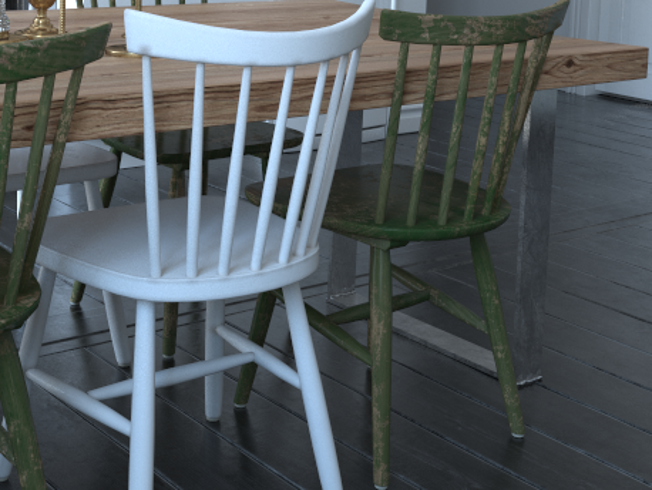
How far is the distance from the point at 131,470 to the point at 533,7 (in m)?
5.02

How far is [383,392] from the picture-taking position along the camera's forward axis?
224 cm

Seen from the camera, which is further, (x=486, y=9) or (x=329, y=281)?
(x=486, y=9)

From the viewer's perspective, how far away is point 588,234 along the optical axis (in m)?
3.85

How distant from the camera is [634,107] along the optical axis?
6.05 meters

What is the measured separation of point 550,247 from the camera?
3.71m

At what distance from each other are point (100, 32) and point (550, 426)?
131 centimetres

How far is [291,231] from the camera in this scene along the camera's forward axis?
6.36ft

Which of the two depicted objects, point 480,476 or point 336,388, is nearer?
point 480,476

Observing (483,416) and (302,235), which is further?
(483,416)

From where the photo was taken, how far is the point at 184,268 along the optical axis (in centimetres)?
192

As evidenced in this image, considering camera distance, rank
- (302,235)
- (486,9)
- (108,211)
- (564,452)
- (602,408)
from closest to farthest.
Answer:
(302,235) < (108,211) < (564,452) < (602,408) < (486,9)

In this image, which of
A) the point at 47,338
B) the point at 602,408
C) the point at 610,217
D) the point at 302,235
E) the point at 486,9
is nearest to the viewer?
the point at 302,235

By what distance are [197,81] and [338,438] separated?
36.5 inches

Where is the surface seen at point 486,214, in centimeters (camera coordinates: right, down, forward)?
(29, -6, 228)

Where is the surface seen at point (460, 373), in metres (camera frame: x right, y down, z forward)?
(0.28, 0.26, 2.76)

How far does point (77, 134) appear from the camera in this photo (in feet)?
5.67

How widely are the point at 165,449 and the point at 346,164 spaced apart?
0.97m

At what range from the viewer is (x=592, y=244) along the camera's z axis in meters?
3.76

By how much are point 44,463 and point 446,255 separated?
1.57m

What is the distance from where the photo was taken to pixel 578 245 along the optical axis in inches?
147

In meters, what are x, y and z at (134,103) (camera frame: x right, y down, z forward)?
(-0.27, -0.20, 1.77)

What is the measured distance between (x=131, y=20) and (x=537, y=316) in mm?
1322
